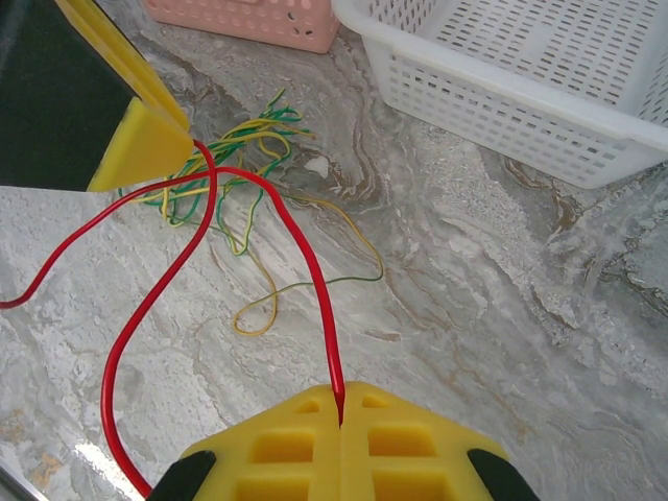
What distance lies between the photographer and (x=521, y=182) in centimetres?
32.7

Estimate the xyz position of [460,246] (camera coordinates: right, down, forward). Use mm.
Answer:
(94, -3, 306)

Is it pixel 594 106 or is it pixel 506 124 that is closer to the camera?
pixel 594 106

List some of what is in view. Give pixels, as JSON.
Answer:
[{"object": "red cable", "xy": [319, 283]}]

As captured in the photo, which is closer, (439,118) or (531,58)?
(439,118)

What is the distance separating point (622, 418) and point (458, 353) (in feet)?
0.351

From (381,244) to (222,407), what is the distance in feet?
0.520

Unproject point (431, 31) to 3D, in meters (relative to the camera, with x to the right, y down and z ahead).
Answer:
(0.091, -0.208, 0.383)

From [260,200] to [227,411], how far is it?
158 millimetres

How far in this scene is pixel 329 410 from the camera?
3.07 inches

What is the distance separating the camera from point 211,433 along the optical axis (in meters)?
0.259

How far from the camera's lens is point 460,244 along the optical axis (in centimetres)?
30.7

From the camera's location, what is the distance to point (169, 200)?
319 millimetres

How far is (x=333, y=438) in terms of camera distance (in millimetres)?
67

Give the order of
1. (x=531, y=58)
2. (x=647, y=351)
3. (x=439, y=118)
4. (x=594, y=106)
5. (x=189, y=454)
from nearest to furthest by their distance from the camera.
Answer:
1. (x=189, y=454)
2. (x=594, y=106)
3. (x=647, y=351)
4. (x=439, y=118)
5. (x=531, y=58)

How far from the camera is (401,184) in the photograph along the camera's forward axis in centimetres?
32.9

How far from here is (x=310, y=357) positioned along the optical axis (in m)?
0.277

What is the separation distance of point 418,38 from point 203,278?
0.219 m
